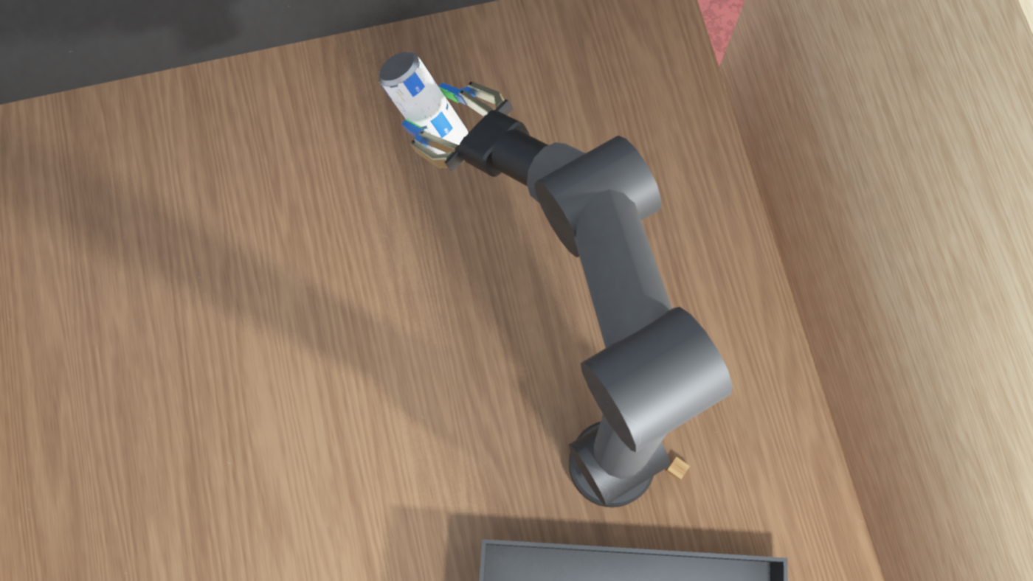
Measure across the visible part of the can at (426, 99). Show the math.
Actual size ~ 5.1 cm
Edge pixels: (403, 115), (439, 90)
Apparent size = sqrt((439 - 403)**2 + (115 - 90)**2) = 44 px
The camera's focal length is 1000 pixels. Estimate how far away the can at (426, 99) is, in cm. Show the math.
Distance from the camera = focal length * actual size / apparent size = 1000 * 5.1 / 44 = 115.9 cm
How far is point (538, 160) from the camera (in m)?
1.007
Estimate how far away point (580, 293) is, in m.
1.417
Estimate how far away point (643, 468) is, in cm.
120.4
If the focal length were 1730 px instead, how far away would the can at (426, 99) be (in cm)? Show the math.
Distance from the camera = focal length * actual size / apparent size = 1730 * 5.1 / 44 = 200.5 cm
